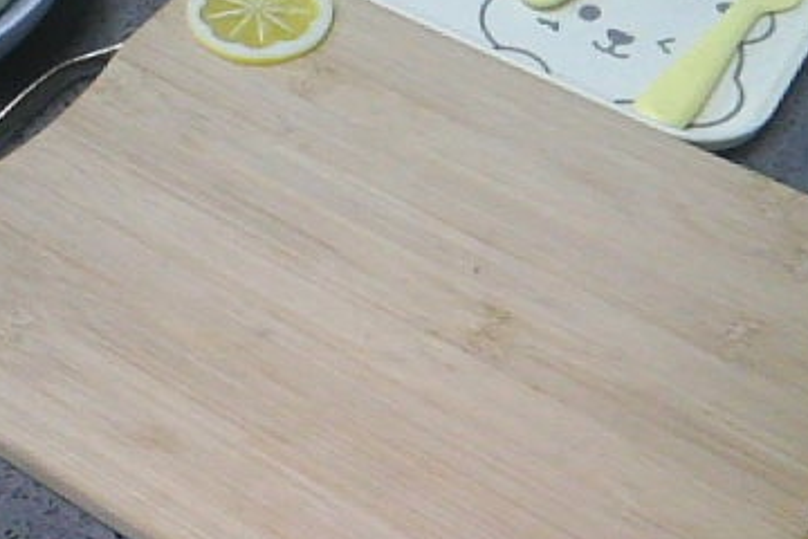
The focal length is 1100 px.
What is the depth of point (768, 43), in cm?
46.6
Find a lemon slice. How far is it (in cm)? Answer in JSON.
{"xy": [256, 12], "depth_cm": 44.5}
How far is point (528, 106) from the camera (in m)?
0.426
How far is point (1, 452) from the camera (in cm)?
35.1
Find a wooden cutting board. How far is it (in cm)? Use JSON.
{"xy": [375, 326], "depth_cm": 37.0}
